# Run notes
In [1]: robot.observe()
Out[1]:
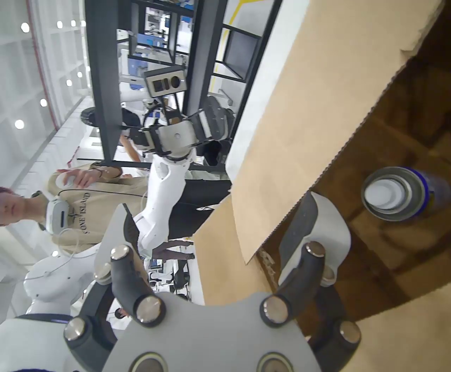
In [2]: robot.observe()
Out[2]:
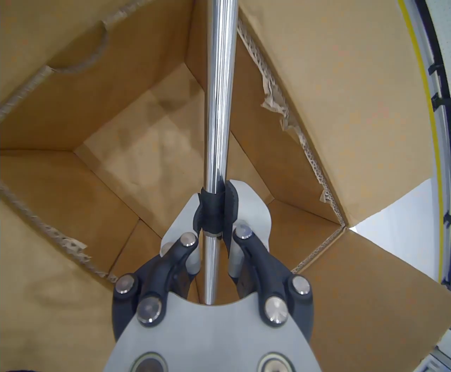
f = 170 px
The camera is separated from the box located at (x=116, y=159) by 259 millimetres.
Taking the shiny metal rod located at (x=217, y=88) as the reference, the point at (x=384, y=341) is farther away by 39 millimetres.
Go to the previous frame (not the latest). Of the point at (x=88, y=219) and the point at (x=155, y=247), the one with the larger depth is the point at (x=88, y=219).
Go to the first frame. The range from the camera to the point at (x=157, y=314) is 53 millimetres.
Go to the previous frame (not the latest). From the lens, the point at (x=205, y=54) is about 528 millimetres away.
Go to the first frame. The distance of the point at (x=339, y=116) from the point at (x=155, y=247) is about 609 millimetres.
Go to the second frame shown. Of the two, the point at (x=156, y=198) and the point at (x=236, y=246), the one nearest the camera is the point at (x=236, y=246).
